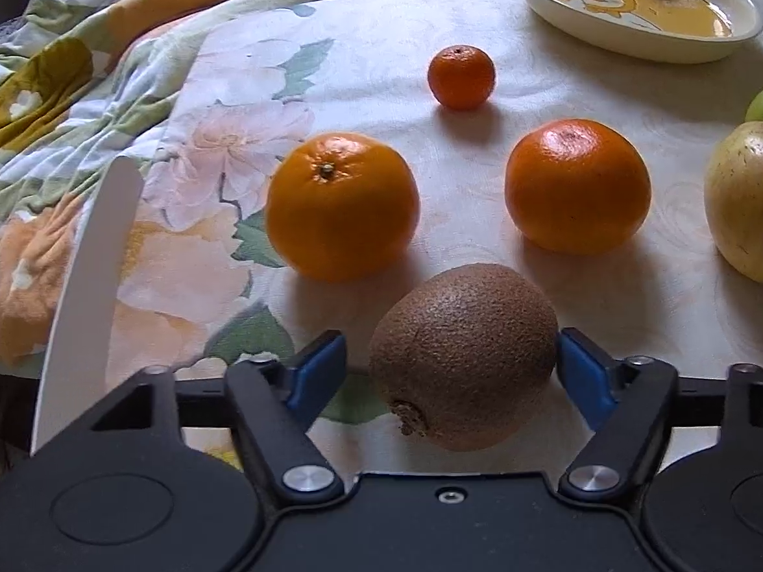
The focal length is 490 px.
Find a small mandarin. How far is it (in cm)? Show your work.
Position in the image: (461, 77)
Edges: (426, 78), (496, 78)
Span in the image = 496 − 426 = 70 px
True span ≈ 3.6 cm
Depth = focal length × true span ÷ span in the image = 490 × 3.6 ÷ 70 = 25.2 cm
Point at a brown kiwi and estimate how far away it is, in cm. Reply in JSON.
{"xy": [461, 353], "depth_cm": 12.0}
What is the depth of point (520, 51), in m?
0.288
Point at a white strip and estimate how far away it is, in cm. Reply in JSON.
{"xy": [85, 288], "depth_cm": 15.0}
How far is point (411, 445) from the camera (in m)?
0.147
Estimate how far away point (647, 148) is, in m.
0.232
